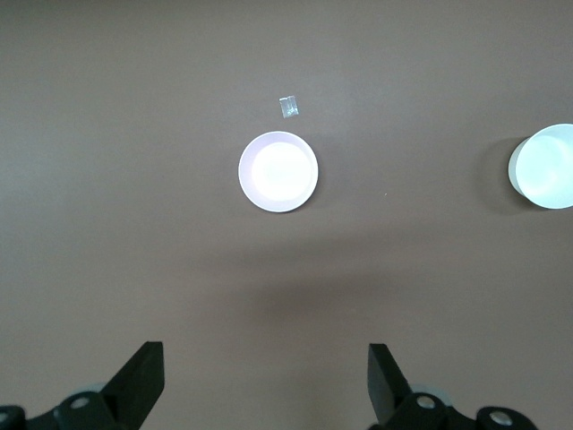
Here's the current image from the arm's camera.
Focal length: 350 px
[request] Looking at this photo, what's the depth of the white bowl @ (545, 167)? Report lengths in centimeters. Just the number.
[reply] 52.8
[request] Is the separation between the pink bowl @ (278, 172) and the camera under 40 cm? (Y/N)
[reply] N
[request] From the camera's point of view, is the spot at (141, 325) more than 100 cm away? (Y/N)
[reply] N
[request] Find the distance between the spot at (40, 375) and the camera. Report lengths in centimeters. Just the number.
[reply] 63.8
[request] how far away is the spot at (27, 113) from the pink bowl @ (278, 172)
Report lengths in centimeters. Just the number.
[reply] 43.0
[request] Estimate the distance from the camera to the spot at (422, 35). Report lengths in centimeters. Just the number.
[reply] 51.2
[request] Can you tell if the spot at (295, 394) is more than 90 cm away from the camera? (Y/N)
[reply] N
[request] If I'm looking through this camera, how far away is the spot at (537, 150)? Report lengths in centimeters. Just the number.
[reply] 52.6
